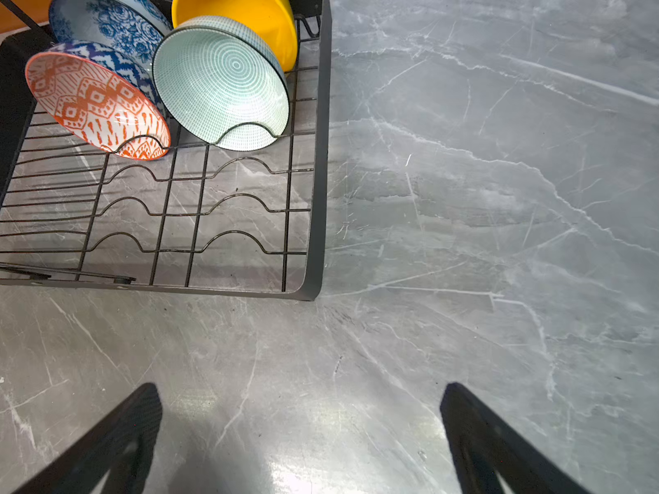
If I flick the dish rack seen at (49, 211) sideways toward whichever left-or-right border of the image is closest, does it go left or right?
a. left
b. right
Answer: a.
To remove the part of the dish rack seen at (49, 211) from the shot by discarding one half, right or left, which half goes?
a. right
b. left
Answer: b.
